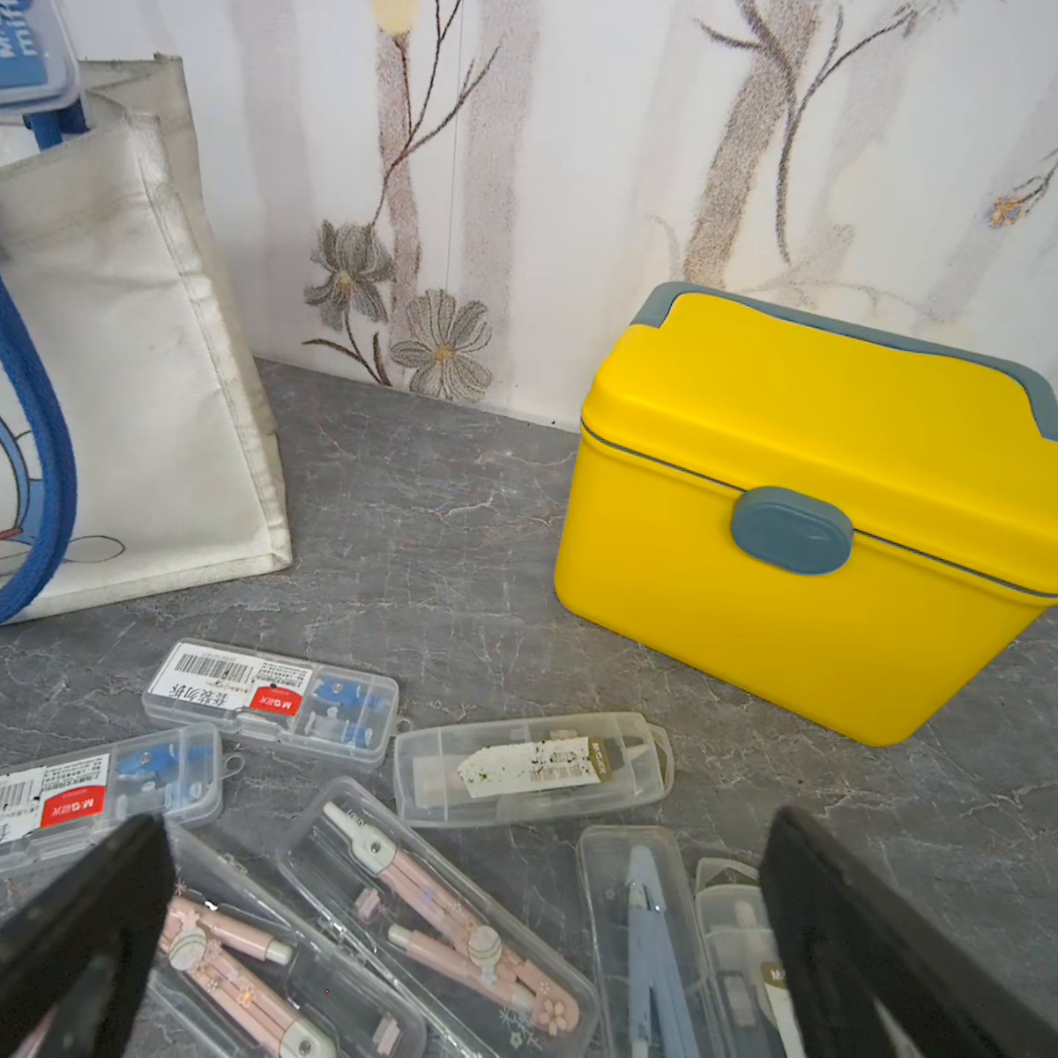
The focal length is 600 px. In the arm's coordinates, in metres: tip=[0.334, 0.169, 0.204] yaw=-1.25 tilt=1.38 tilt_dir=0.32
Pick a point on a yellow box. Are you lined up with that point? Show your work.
Yellow box: at (788, 459)
Going straight down, the gripper lands: below the picture
Gap right in the picture ≈ 0.142 m
Gap up in the picture ≈ 0.173 m
Picture right, in the arm's axes = (cos(yaw), sin(yaw)) = (cos(-1.25), sin(-1.25)) = (0.315, -0.949)
Picture up, in the arm's axes = (-sin(yaw), cos(yaw)) = (0.949, 0.315)
Move = gap right × picture right + gap up × picture up = 0.142 × (0.315, -0.949) + 0.173 × (0.949, 0.315) = (0.209, -0.080) m
Goal = tip + move = (0.334, 0.169) + (0.209, -0.080) = (0.543, 0.089) m
Length of the move = √(0.209² + (-0.080)²) = 0.224 m
Lined up (within 0.02 m)? 0.224 ≥ 0.02, so no
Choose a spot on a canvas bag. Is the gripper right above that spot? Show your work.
Canvas bag: at (166, 413)
Going straight down, the gripper lands: below the picture
Gap right in the picture ≈ -0.145 m
Gap up in the picture ≈ 0.219 m
Picture right, in the arm's axes = (cos(yaw), sin(yaw)) = (cos(-1.25), sin(-1.25)) = (0.315, -0.949)
Picture up, in the arm's axes = (-sin(yaw), cos(yaw)) = (0.949, 0.315)
Move = gap right × picture right + gap up × picture up = -0.145 × (0.315, -0.949) + 0.219 × (0.949, 0.315) = (0.162, 0.207) m
Goal = tip + move = (0.334, 0.169) + (0.162, 0.207) = (0.496, 0.376) m
Length of the move = √(0.162² + 0.207²) = 0.263 m
Lined up (within 0.02 m)? 0.263 ≥ 0.02, so no
